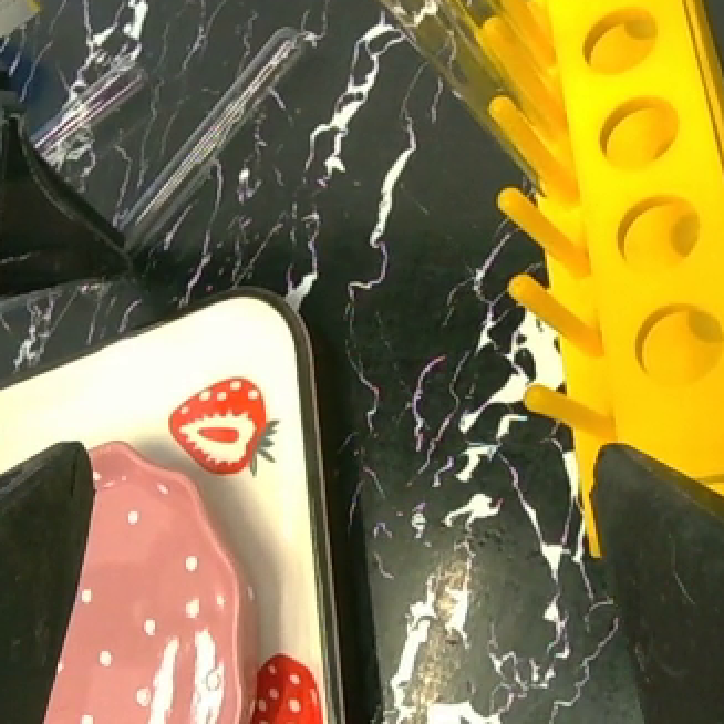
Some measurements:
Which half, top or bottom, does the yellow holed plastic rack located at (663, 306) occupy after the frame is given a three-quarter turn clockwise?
Top.

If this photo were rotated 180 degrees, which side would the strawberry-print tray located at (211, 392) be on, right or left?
Right.

